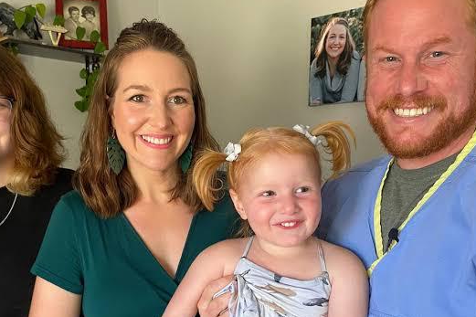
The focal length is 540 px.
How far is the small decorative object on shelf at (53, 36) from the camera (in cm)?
296.6
